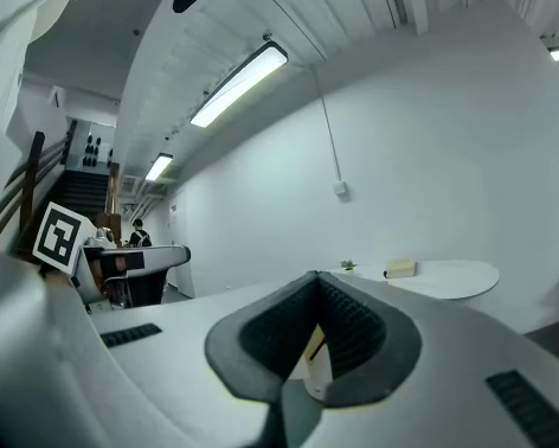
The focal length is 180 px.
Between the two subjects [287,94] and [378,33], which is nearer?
[378,33]

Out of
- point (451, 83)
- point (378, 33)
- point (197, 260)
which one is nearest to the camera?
point (451, 83)

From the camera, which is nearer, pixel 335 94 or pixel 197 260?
pixel 335 94

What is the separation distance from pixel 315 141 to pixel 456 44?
57.73 inches

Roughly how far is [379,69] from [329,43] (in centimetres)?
57.5

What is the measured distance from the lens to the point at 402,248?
1.034 meters

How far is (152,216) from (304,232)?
6.630m

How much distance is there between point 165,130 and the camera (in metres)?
2.374

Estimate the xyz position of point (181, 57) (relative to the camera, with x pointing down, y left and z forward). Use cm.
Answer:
(-144.9, 100.9, 117.5)

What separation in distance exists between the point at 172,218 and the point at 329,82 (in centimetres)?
441.6

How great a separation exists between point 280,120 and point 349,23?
1.172m

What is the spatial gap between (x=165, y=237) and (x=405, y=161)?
18.449ft

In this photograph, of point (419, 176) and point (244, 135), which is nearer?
point (419, 176)

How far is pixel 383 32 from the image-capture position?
84.1cm

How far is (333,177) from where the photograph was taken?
1343mm

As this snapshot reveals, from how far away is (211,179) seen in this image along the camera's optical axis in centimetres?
275.6

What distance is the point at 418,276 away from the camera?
73.8 cm

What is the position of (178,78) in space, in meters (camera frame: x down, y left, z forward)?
(-1.428, 1.154, 1.438)

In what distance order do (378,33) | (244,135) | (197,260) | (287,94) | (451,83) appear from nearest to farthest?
(451,83) < (378,33) < (287,94) < (244,135) < (197,260)

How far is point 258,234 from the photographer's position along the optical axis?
79.06 inches

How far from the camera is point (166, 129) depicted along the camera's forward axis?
234.4 centimetres

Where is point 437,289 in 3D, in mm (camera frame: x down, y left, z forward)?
(296, -600, 539)

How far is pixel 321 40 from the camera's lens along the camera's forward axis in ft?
3.505
